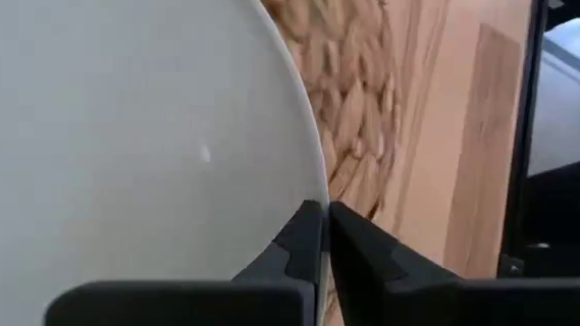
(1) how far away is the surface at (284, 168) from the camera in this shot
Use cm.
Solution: About 12.4 cm.
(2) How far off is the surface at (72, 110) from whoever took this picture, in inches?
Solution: Maybe 5.4 in.
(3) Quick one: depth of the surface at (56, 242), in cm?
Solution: Its depth is about 13.3 cm.
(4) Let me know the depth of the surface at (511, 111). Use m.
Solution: Somewhere near 0.235 m.
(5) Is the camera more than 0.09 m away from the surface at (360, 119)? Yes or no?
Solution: Yes
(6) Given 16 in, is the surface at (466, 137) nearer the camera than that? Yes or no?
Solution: Yes
